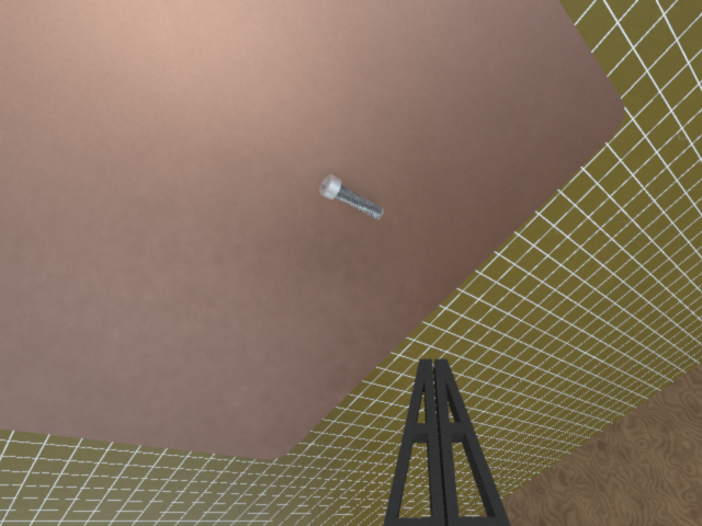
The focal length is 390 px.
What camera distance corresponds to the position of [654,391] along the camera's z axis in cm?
30.5

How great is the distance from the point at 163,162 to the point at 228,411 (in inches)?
5.22

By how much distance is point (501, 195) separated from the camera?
0.153 meters

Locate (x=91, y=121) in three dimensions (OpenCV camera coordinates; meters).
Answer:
(-0.069, -0.039, 0.116)

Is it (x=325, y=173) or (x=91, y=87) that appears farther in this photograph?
(x=325, y=173)

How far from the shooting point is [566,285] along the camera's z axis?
19.7 centimetres

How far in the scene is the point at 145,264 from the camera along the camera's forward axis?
0.146 meters

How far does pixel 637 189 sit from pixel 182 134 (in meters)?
0.185

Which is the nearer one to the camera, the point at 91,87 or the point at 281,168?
the point at 91,87

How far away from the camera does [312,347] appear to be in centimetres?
18.8

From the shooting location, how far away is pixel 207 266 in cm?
15.1

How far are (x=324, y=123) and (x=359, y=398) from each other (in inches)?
6.19

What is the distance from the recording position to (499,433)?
29.0 cm

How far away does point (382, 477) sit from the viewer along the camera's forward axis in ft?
0.964

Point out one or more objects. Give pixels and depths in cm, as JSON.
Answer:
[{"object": "bolt", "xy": [348, 196], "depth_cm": 13.5}]

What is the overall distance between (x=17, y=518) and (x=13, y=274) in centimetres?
17.4

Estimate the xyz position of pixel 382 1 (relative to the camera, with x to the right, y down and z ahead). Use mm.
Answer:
(9, -72, 107)
